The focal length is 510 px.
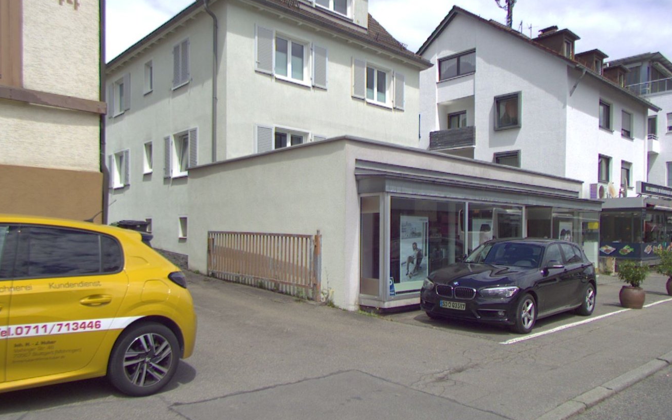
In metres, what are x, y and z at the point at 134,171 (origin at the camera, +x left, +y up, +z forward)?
(7.64, 1.40, 18.96)

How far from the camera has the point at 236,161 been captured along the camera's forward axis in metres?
12.0

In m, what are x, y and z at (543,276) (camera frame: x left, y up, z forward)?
(-3.36, -1.05, 8.37)

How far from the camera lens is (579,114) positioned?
23897 millimetres

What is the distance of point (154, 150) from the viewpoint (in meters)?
17.8

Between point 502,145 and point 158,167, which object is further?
point 502,145

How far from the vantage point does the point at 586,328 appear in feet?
26.9

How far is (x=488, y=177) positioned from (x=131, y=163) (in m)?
13.3

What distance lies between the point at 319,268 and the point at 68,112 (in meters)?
5.14

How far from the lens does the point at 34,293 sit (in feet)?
11.8

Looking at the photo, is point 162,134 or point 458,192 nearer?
point 458,192

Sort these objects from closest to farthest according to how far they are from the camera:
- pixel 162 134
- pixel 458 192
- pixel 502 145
pixel 458 192 < pixel 162 134 < pixel 502 145

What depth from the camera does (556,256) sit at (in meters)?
9.57

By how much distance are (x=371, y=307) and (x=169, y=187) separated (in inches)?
398

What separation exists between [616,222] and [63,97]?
28.3 m

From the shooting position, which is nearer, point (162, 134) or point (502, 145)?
point (162, 134)

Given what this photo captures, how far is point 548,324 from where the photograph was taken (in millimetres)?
8543

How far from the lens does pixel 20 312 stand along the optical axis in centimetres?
349

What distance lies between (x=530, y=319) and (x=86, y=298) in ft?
21.6

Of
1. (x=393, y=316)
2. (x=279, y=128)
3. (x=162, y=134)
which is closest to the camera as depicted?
(x=393, y=316)

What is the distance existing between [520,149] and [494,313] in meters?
18.4

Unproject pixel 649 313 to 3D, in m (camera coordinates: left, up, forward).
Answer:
(-6.08, -1.94, 10.12)

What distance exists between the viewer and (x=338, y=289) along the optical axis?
9.36m
